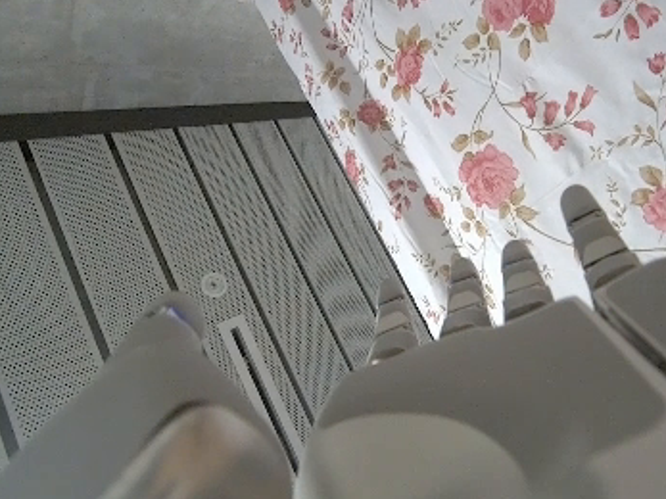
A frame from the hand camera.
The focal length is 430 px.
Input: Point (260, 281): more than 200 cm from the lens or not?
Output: no
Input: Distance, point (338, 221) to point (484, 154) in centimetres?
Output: 116 cm
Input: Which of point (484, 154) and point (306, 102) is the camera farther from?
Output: point (306, 102)
